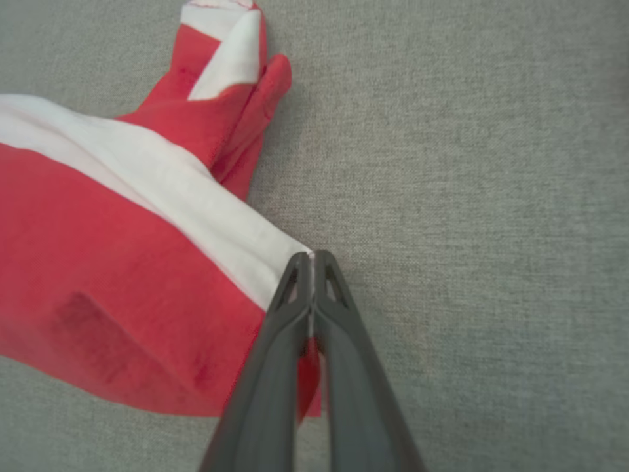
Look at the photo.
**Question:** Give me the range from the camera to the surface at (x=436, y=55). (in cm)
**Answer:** Roughly 13.3 cm

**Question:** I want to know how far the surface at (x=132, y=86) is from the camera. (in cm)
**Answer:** Roughly 17.3 cm

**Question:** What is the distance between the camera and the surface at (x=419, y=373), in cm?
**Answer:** Roughly 11.1 cm

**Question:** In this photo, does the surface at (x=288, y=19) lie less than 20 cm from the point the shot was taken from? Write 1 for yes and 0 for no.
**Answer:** 1

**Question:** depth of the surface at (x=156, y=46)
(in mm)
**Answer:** Roughly 176 mm

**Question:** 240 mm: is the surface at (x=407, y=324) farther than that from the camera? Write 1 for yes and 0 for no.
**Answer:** 0

